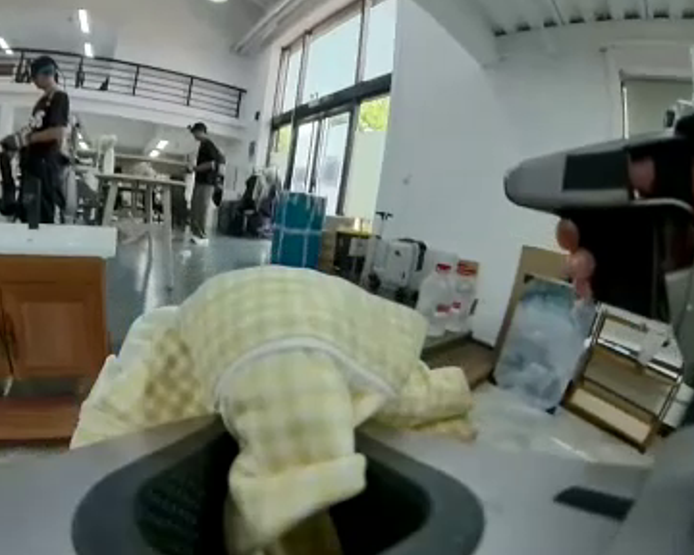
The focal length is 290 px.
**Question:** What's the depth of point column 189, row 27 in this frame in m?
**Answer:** 4.32

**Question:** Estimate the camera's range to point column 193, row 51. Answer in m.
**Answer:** 4.57

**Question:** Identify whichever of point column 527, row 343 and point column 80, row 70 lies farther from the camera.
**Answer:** point column 80, row 70

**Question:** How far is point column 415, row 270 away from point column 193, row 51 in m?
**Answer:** 6.29

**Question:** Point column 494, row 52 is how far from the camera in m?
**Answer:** 2.21

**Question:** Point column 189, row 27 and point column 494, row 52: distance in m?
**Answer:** 5.93

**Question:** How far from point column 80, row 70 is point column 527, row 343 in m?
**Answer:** 7.63

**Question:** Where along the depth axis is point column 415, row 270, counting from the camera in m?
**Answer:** 2.60

